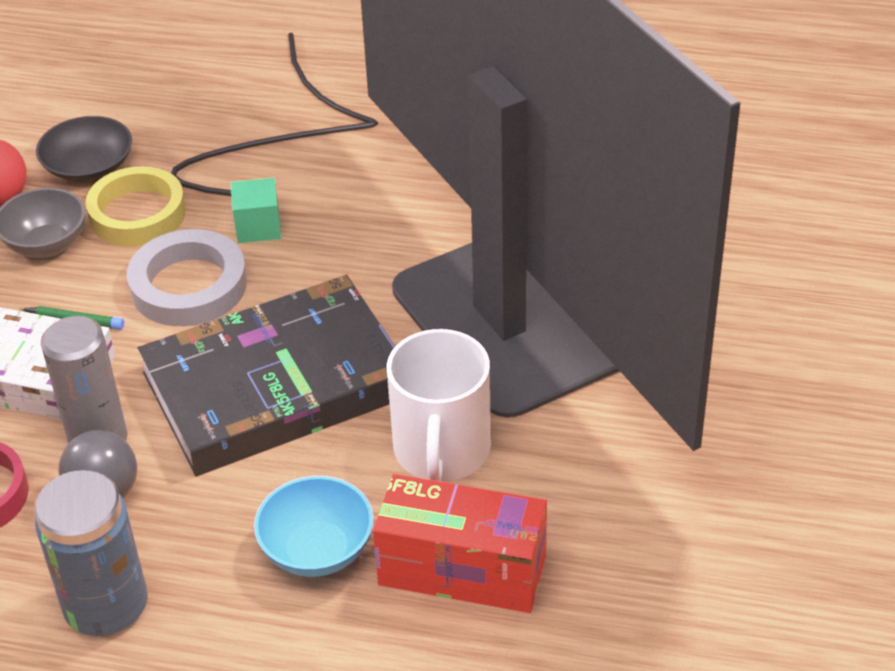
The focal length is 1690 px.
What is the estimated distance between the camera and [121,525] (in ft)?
4.262

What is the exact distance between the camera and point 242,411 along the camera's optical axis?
1.489 m

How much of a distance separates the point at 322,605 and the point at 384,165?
569mm

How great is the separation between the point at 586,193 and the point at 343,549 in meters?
0.359

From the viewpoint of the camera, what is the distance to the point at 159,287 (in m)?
1.657

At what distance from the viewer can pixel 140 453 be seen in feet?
4.932

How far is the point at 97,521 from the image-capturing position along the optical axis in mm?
1278

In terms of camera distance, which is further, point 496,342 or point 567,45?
point 496,342

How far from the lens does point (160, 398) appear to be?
1.538 m

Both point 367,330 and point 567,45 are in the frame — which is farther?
point 367,330

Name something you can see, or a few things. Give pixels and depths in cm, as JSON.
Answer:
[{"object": "bowl", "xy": [41, 222], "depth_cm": 172.3}]

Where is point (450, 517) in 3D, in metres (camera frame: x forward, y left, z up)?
(1.347, -0.002, -0.145)

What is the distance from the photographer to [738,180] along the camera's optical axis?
174.7cm

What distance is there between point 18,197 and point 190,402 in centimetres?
35.5

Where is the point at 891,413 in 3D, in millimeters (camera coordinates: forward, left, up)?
(1511, -397, -70)

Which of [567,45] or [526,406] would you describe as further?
[526,406]

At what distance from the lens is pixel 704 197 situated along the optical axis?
3.943ft

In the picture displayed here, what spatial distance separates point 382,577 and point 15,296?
517 millimetres
